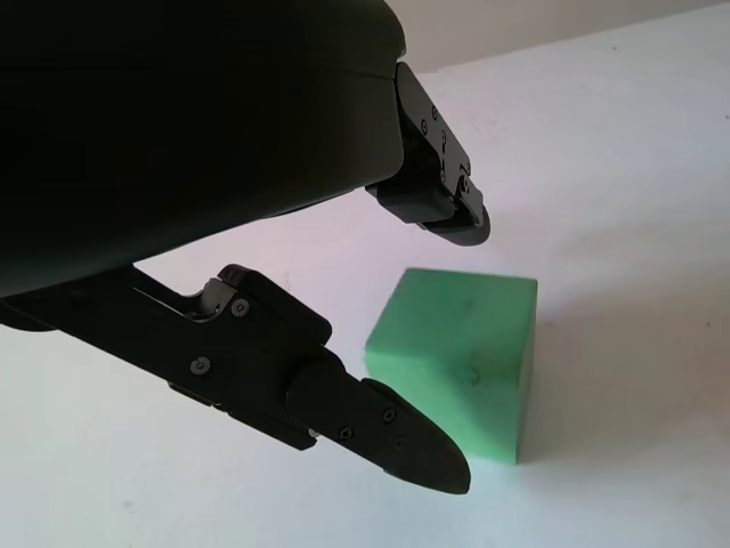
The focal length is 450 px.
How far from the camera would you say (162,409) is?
0.692 feet

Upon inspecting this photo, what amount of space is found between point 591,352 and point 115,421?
218 millimetres

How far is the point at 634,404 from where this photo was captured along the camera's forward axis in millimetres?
165

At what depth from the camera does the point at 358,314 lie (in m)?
0.228

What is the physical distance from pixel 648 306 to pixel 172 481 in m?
0.216

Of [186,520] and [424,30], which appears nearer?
[186,520]

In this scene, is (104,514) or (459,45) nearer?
(104,514)

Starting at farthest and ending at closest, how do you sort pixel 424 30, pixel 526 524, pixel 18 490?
pixel 424 30 > pixel 18 490 > pixel 526 524

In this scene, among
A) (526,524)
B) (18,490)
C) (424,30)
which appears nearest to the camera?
(526,524)

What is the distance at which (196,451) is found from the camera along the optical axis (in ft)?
0.630

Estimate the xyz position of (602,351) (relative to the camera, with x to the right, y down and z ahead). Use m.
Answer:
(0.098, 0.033, 0.183)

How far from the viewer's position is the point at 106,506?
182 millimetres

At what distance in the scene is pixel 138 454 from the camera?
19.7 cm

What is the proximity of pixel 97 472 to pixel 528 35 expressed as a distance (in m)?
0.508

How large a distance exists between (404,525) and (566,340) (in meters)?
0.100

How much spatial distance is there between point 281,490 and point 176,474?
0.050 meters

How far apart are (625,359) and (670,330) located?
2.4cm

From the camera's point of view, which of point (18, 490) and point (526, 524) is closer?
point (526, 524)

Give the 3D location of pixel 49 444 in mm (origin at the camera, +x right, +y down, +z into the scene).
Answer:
(-150, 83, 211)

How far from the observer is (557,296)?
0.685 ft

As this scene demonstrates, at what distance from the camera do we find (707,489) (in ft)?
0.462

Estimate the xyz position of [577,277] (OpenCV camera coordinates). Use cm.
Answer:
(10.3, 0.4, 21.4)

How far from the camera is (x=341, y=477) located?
16.9 cm
